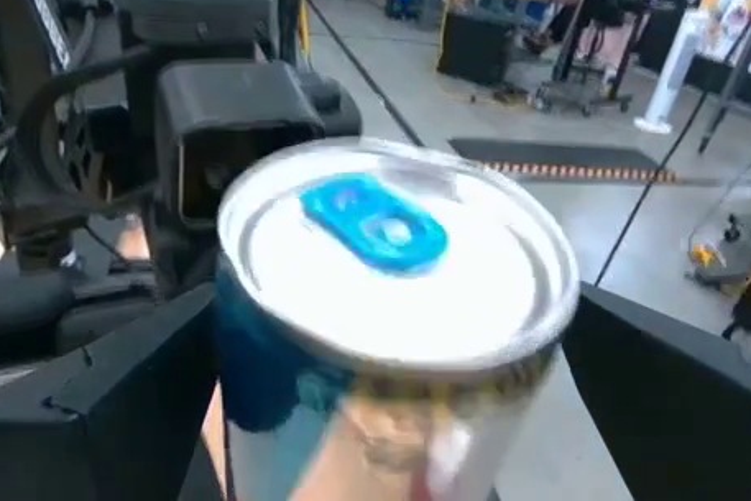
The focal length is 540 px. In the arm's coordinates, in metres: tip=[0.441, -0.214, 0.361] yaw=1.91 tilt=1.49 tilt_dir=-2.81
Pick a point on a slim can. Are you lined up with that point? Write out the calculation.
Slim can: at (396, 268)
Where the gripper would land if lowered straight down: (398, 299)
Error right in the image ≈ -0.005 m
Error up in the image ≈ -0.020 m, after correcting for the viewing angle (in raw pixels, the point is above the landing spot)
Image right, in the arm's axes = (cos(yaw), sin(yaw)) = (cos(1.91), sin(1.91)) = (-0.333, 0.943)
Image up, in the arm's axes = (-sin(yaw), cos(yaw)) = (-0.943, -0.333)
Move = error right · image right + error up · image up = -0.005 · (-0.333, 0.943) + (-0.020) · (-0.943, -0.333) = (0.021, 0.002) m
Target = tip + move = (0.441, -0.214) + (0.021, 0.002) = (0.462, -0.212) m
Distance to move = √(0.021² + 0.002²) = 0.021 m
Lined up (within 0.02 m)? 0.021 ≥ 0.02, so no
